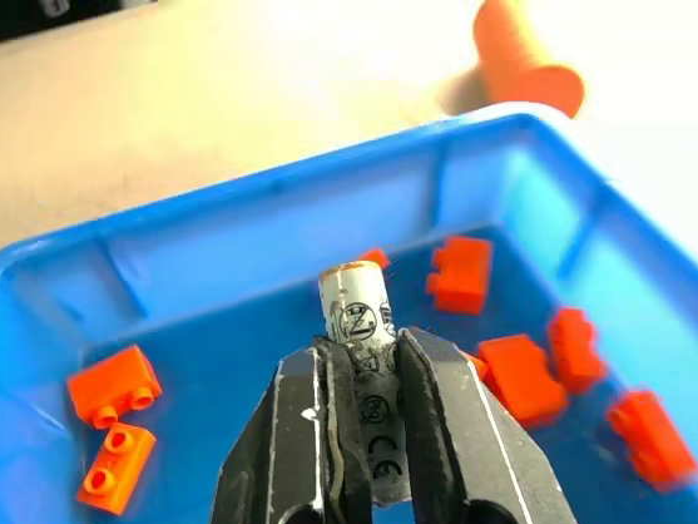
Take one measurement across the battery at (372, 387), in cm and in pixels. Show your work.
True size ≈ 4.8 cm
Edge pixels: (346, 264), (397, 501)
Size in pixels = √((397 - 346)² + (501 - 264)²) = 242 px
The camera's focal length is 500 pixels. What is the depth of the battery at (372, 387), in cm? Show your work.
Distance = focal length · true size / size in pixels = 500 · 4.8 / 242 = 9.9 cm
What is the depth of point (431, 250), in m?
0.229
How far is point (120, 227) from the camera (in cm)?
18.7
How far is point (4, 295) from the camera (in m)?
0.181
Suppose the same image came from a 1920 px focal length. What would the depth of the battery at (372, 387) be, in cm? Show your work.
Distance = focal length · true size / size in pixels = 1920 · 4.8 / 242 = 38.1 cm
